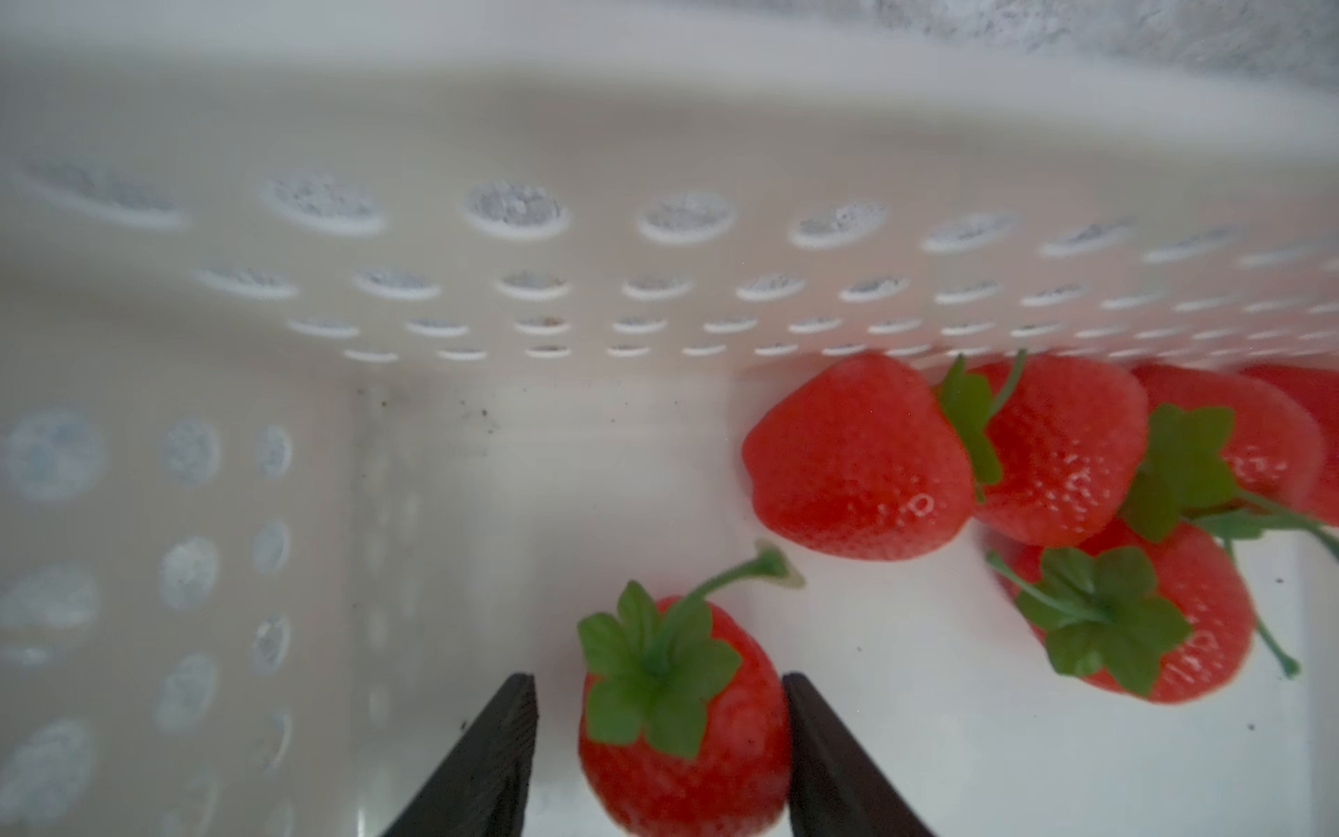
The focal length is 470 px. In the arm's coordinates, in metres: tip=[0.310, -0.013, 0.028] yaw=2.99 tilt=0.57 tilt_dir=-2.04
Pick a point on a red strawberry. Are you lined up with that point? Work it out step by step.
Red strawberry: pixel (1067, 434)
Going straight down, the gripper lands at: (658, 690)
Gap right in the image ≈ 0.079 m
Gap up in the image ≈ 0.047 m
Image right, in the arm's axes = (cos(yaw), sin(yaw)) = (cos(2.99), sin(2.99)) = (-0.989, 0.151)
Image up, in the arm's axes = (-sin(yaw), cos(yaw)) = (-0.151, -0.989)
Move = gap right × image right + gap up × image up = 0.079 × (-0.989, 0.151) + 0.047 × (-0.151, -0.989) = (-0.085, -0.035) m
Target = tip + move = (0.310, -0.013) + (-0.085, -0.035) = (0.225, -0.048) m
Length of the move = √((-0.085)² + (-0.035)²) = 0.092 m
Lined up (within 0.02 m)? 0.092 ≥ 0.02, so no
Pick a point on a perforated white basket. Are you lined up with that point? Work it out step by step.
Perforated white basket: pixel (425, 271)
Going straight down, the gripper lands at: (658, 690)
Gap right in the image ≈ -0.035 m
Gap up in the image ≈ 0.064 m
Image right, in the arm's axes = (cos(yaw), sin(yaw)) = (cos(2.99), sin(2.99)) = (-0.989, 0.151)
Image up, in the arm's axes = (-sin(yaw), cos(yaw)) = (-0.151, -0.989)
Move = gap right × image right + gap up × image up = -0.035 × (-0.989, 0.151) + 0.064 × (-0.151, -0.989) = (0.025, -0.069) m
Target = tip + move = (0.310, -0.013) + (0.025, -0.069) = (0.335, -0.082) m
Length of the move = √(0.025² + (-0.069)²) = 0.073 m
Lined up (within 0.02 m)? 0.073 ≥ 0.02, so no
